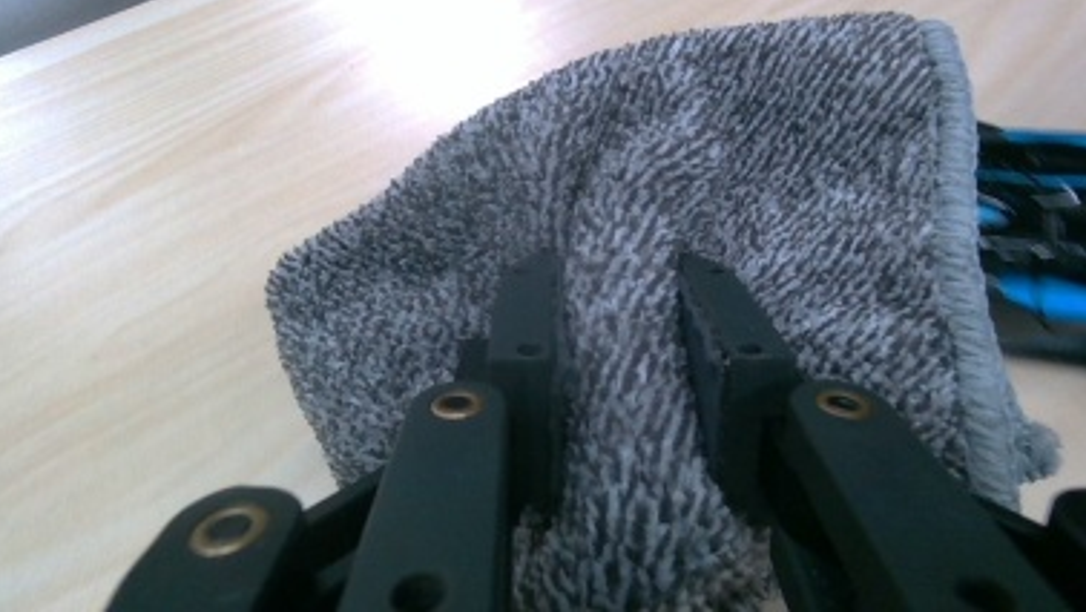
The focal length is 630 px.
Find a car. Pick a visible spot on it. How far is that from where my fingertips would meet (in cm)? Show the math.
Where the fingertips would meet: pixel (605, 309), depth ≈ 11.4 cm
Car: pixel (1064, 251), depth ≈ 15.0 cm
Forward = object depth - fingertip depth = 15.0 - 11.4 = 3.6 cm
Right of the fingertips ≈ 11.5 cm
Down from the fingertips ≈ -1.1 cm
Distance = sqrt(forward^2 + right^2 + down^2) = sqrt(3.6^2 + 11.5^2 + (-1.1)^2) = 12.1 cm
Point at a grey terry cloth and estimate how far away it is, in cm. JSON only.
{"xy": [748, 139], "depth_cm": 9.9}
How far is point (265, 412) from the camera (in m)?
0.17
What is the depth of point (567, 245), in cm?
9.4
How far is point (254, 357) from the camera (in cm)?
18.0
